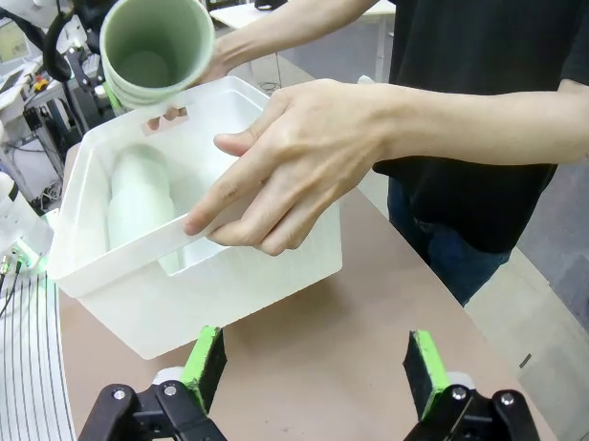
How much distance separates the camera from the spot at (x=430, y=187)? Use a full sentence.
The estimated depth of the spot at (x=430, y=187) from the camera is 55.6 cm.
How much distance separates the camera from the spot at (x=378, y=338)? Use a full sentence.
The estimated depth of the spot at (x=378, y=338) from the camera is 44.6 cm.
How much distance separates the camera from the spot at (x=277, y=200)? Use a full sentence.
The estimated depth of the spot at (x=277, y=200) from the camera is 21.1 cm.
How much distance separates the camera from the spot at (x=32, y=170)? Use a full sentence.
The estimated depth of the spot at (x=32, y=170) from the camera is 201.9 cm.
